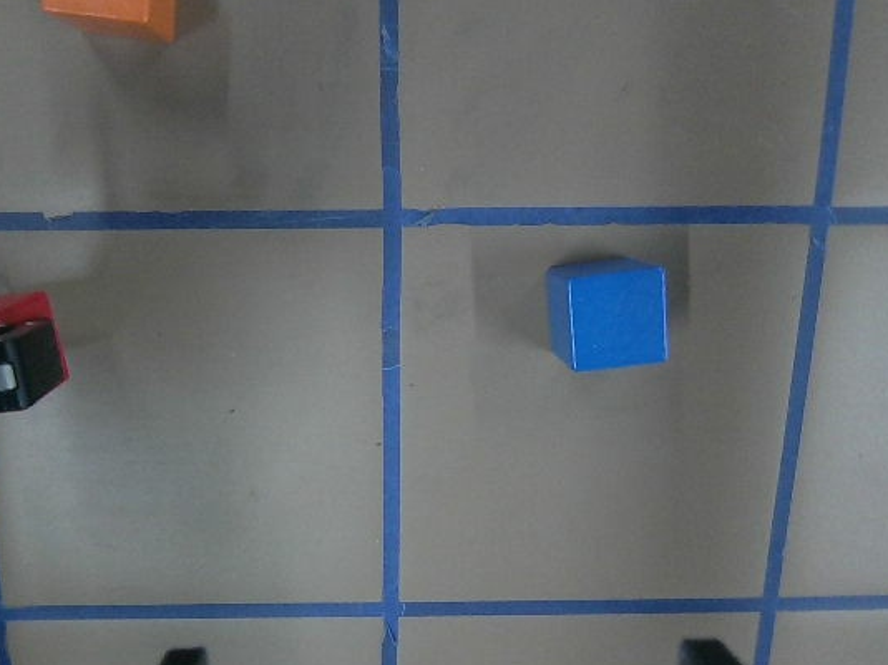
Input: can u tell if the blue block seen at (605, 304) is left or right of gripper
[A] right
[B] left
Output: [A] right
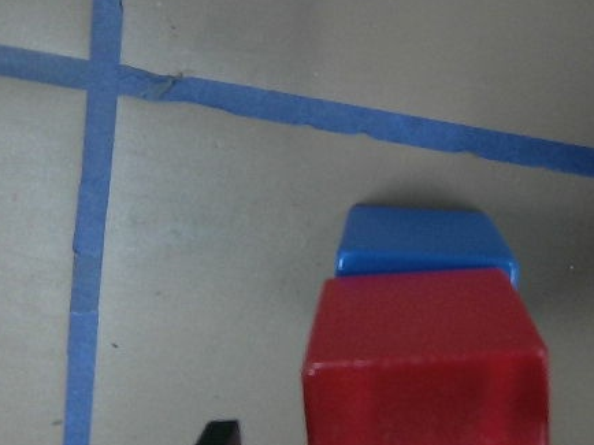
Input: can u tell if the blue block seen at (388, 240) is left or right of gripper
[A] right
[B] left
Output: [B] left
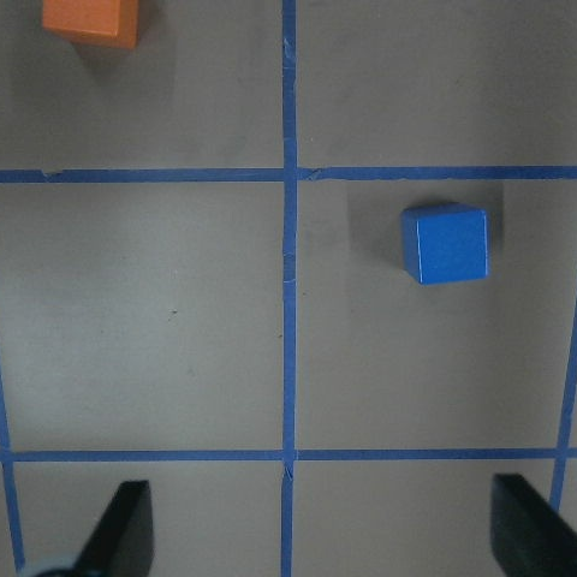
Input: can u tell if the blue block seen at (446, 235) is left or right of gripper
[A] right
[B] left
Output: [A] right
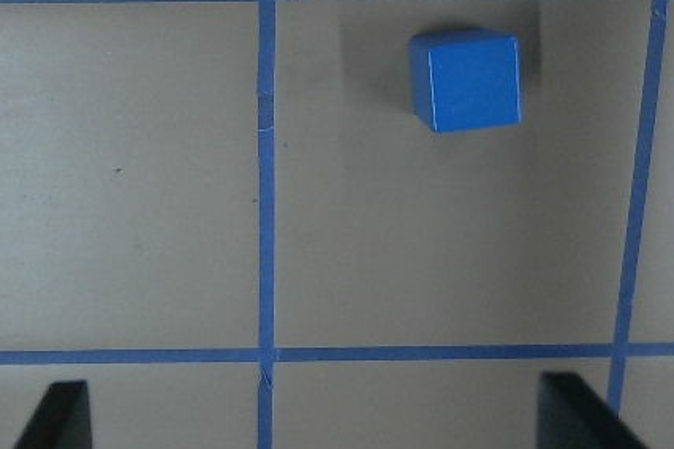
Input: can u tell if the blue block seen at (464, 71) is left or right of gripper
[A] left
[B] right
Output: [B] right
